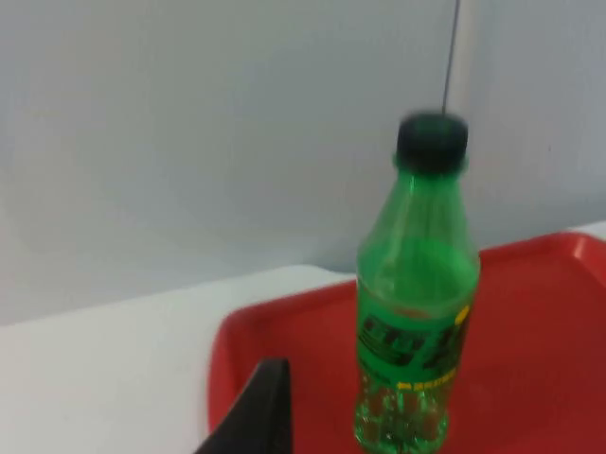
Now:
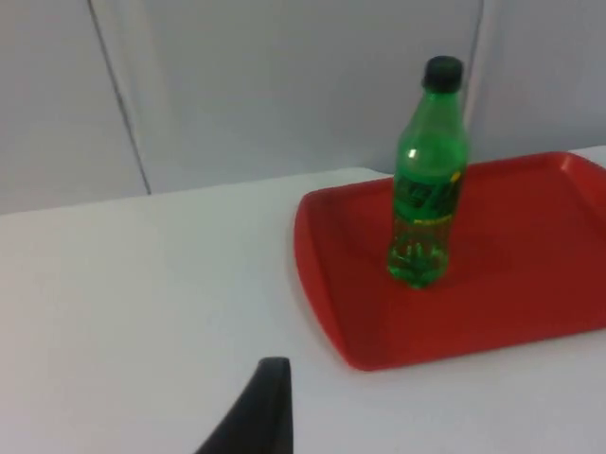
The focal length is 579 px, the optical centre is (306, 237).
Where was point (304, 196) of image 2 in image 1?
[225, 318]
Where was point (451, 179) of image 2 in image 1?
[455, 320]
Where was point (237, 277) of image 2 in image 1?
out of view
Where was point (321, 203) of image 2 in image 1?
[250, 328]
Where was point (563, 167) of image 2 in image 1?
[577, 254]
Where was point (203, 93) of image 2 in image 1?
[56, 179]
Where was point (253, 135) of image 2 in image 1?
[145, 234]
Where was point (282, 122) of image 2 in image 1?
[187, 213]
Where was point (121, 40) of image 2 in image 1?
out of view
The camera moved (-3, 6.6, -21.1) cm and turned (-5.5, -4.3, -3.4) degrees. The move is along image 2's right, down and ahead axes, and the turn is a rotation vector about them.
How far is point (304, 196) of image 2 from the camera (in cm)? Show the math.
Same point in image 1: (225, 318)
Lens distortion: small
Without the rotation = (225, 318) rotated by (5.5, 4.3, 3.4) degrees = (266, 258)
Shift in y = 258 - 196 = 62 px
Pixels from centre = 258 - 237 = 21 px
Depth = (focal length × move down - pixels from centre × move ahead) / shift = (579 × 6.6 - 21 × (-21.1)) / 62 = (3821.4 - (-443.1)) / 62 = 4264.5 / 62 = 68.8 cm
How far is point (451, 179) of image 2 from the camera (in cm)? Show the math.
Same point in image 1: (455, 320)
Lens distortion: small
Without the rotation = (455, 320) rotated by (5.5, 4.3, 3.4) degrees = (497, 275)
Shift in y = 275 - 179 = 96 px
Pixels from centre = 275 - 237 = 38 px
Depth = (focal length × move down - pixels from centre × move ahead) / shift = (579 × 6.6 - 38 × (-21.1)) / 96 = (3821.4 - (-801.8)) / 96 = 4623.2 / 96 = 48.2 cm
